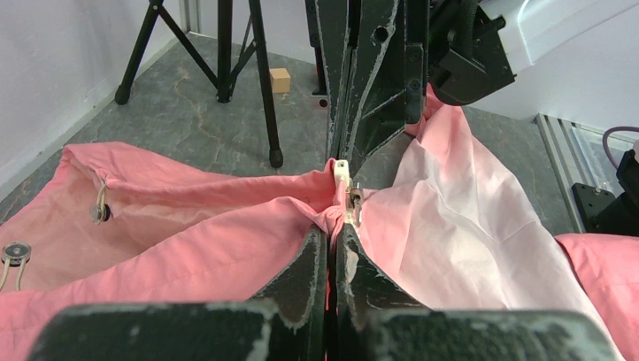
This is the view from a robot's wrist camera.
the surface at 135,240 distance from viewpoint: 15 in.
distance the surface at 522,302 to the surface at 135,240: 16 in.
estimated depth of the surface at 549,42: 12 in.
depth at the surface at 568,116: 30 in.
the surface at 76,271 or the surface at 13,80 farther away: The surface at 13,80.
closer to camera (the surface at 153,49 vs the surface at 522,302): The surface at 522,302.
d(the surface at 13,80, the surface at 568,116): 36 in.
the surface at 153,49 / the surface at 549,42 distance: 24 in.
